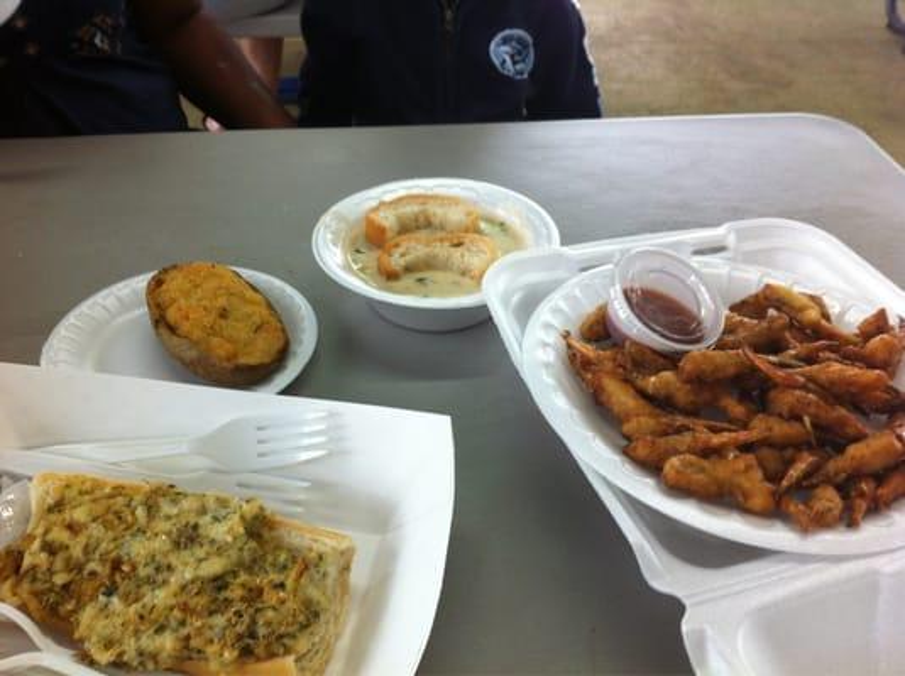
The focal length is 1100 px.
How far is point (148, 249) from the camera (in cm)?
71.7
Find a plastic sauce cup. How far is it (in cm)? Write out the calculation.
Location: (662, 303)
Edges: (614, 276), (719, 335)
Apparent size = sqrt((719 - 614)^2 + (335 - 276)^2) = 120 px
Actual size: about 6.7 cm
Depth = focal length * actual size / apparent size = 1100 * 6.7 / 120 = 61.4 cm
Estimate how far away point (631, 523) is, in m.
0.513
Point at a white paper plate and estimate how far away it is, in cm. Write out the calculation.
Location: (142, 352)
Edges: (48, 338), (315, 328)
Apparent size = sqrt((315 - 48)^2 + (338 - 328)^2) = 267 px
Actual size: about 15.0 cm
Depth = focal length * actual size / apparent size = 1100 * 15.0 / 267 = 61.8 cm
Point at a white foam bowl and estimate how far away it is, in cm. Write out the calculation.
Location: (416, 305)
Edges: (320, 266), (555, 227)
Apparent size = sqrt((555 - 320)^2 + (266 - 227)^2) = 238 px
Actual size: about 14.4 cm
Depth = focal length * actual size / apparent size = 1100 * 14.4 / 238 = 66.6 cm
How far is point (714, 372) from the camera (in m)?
0.570
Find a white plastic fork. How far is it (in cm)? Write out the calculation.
Location: (219, 445)
Edges: (29, 452), (327, 438)
Apparent size = sqrt((327 - 29)^2 + (452 - 438)^2) = 298 px
Actual size: about 14.6 cm
Depth = focal length * actual size / apparent size = 1100 * 14.6 / 298 = 53.9 cm
